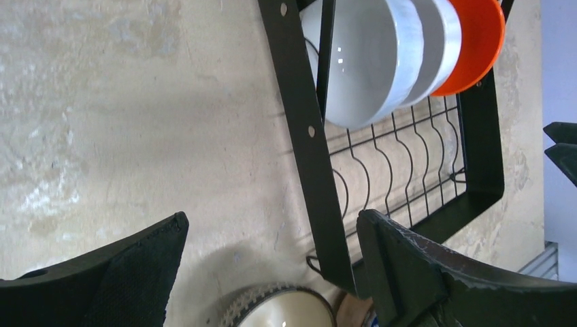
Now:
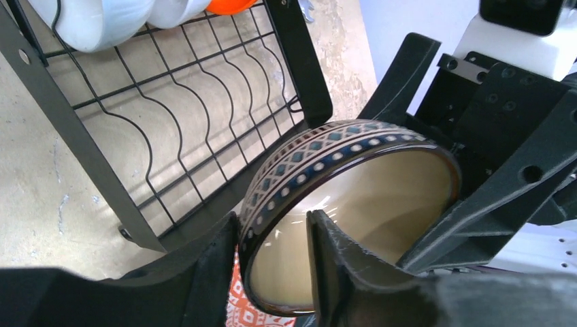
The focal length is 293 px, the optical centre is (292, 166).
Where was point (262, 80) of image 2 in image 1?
[434, 148]
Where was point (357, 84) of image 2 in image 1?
[521, 160]
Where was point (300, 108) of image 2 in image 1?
[464, 180]
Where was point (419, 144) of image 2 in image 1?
moved
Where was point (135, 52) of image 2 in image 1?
hidden
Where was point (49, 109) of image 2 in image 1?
[300, 162]
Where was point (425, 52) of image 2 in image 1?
moved
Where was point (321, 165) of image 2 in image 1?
moved
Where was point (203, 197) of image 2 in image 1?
hidden
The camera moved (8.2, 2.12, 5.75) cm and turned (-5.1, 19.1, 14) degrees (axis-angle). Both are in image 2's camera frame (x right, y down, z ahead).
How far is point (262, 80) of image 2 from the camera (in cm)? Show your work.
In image 1: (434, 148)
Lens distortion: small
Corrected for the turn = (434, 148) rotated by (5.1, -19.1, -14) degrees = (318, 105)
Shift in x = 318 − 262 = 56 px
Pixels from centre = 318 − 292 = 26 px
Depth = (focal length × move right − pixels from centre × move ahead) / shift = (293 × 8.2 − 26 × 5.75) / 56 = (2402.6 − 149.5) / 56 = 2253.1 / 56 = 40.2 cm
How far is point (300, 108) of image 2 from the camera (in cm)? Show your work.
In image 1: (464, 180)
Lens distortion: small
Corrected for the turn = (464, 180) rotated by (5.1, -19.1, -14) degrees = (347, 128)
Shift in x = 347 − 300 = 47 px
Pixels from centre = 347 − 292 = 55 px
Depth = (focal length × move right − pixels from centre × move ahead) / shift = (293 × 8.2 − 55 × 5.75) / 47 = (2402.6 − 316.25) / 47 = 2086.35 / 47 = 44.4 cm
